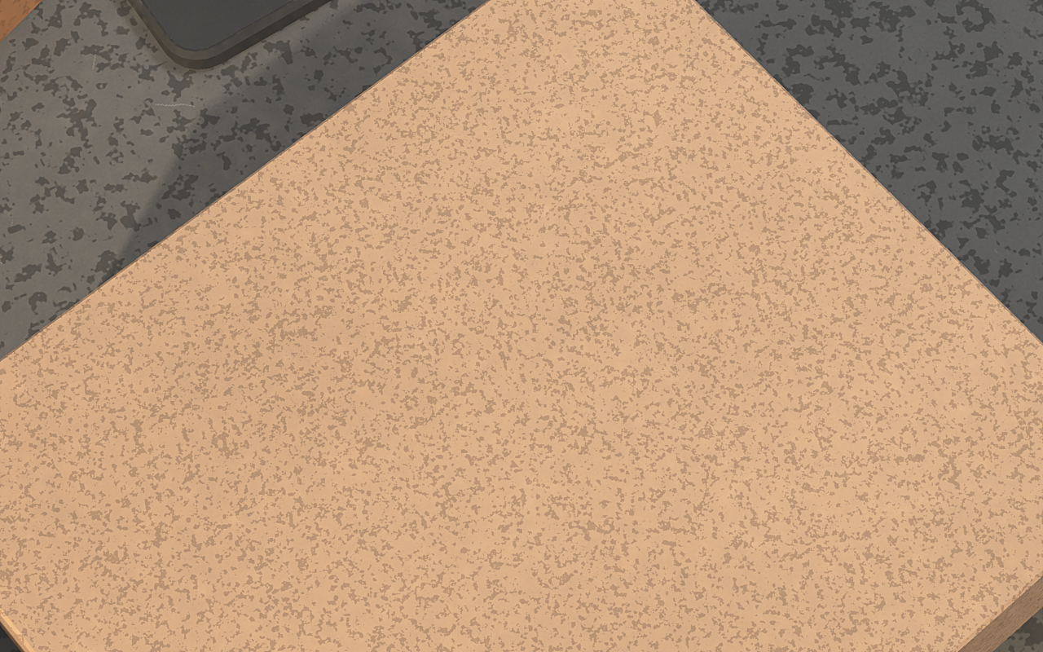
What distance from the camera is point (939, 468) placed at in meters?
0.49

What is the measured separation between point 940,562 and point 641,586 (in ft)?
0.20

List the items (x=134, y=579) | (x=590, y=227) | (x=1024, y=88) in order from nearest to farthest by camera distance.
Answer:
(x=134, y=579) < (x=590, y=227) < (x=1024, y=88)

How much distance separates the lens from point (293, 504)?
19.13 inches

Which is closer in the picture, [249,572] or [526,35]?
[249,572]

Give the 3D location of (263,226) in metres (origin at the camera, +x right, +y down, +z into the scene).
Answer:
(-0.055, -0.021, 0.510)

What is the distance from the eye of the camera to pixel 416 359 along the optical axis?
499 mm

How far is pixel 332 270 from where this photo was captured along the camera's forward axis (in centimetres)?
50.6

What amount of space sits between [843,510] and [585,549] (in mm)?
54

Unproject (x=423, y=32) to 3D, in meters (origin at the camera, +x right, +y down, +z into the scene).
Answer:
(-0.025, -0.075, 0.611)

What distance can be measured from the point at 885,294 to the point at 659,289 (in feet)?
0.16

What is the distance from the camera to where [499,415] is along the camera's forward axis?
49.4cm

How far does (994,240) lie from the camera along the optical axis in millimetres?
590

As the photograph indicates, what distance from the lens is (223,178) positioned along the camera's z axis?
59.5 cm

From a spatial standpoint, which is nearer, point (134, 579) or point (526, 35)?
point (134, 579)

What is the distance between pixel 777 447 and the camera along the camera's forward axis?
1.614ft

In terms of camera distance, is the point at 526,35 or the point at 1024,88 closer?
the point at 526,35

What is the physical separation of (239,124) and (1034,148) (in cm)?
20.1

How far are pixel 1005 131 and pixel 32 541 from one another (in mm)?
268

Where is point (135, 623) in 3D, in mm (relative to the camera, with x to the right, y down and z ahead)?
(-77, 59, 476)

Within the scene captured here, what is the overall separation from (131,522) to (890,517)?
155 mm

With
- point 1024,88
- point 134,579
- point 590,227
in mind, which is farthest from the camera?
point 1024,88

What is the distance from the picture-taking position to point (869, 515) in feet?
1.60
